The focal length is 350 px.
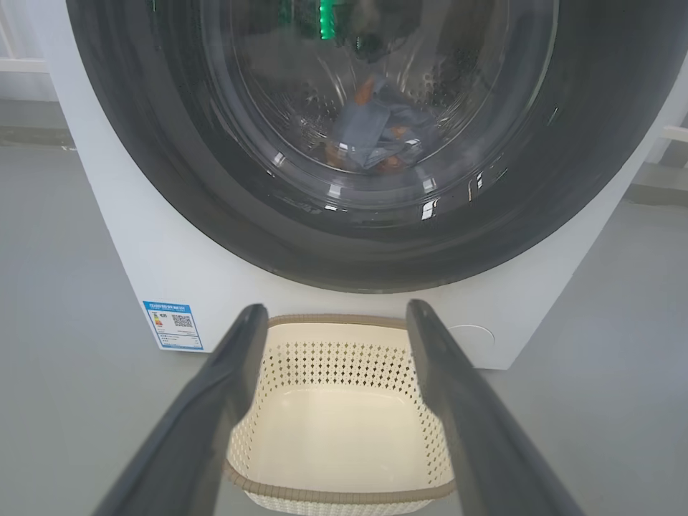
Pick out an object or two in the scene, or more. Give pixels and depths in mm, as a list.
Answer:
- blue-grey clothes [376,135]: 410 mm
- cream basket [332,431]: 491 mm

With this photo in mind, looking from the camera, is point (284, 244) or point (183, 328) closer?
point (284, 244)

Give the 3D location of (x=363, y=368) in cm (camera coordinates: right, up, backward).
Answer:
(3.0, -16.6, -52.4)

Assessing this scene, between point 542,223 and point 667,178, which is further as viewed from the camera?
point 667,178

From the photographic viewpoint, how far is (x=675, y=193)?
1.117 m

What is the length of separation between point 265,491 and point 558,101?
1.395 ft

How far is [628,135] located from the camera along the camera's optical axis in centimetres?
27.8

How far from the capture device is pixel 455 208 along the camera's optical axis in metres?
0.357

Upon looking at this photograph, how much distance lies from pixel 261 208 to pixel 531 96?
27.1 cm

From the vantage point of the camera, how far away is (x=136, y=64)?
0.265m

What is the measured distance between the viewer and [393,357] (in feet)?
1.668

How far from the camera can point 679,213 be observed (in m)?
1.113

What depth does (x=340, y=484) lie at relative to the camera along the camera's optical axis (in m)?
0.435

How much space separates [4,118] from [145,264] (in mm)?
984

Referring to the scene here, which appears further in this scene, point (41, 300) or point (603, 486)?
point (41, 300)

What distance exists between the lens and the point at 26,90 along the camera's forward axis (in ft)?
3.289

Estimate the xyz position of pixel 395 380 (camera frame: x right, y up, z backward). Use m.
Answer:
(0.079, -0.187, -0.533)

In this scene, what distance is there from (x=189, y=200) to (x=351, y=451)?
1.241 feet
